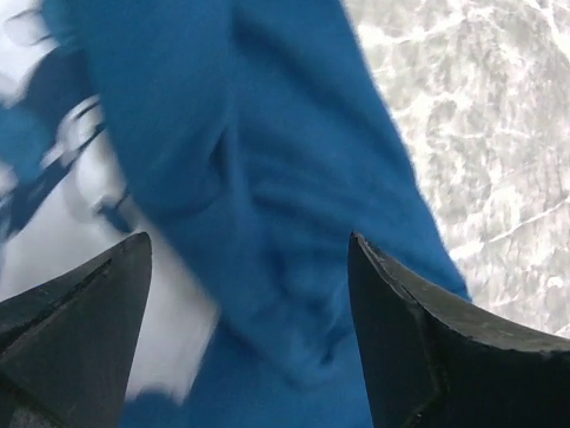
Between the point at (193,46) and the point at (563,145), the lens is nearest to the point at (193,46).
As far as I can tell, the point at (80,127) is 14 cm from the camera.
From the viewpoint of this photo, the point at (103,379) is 11 cm away.
Measured from the camera, the point at (168,30) is 13 cm away.
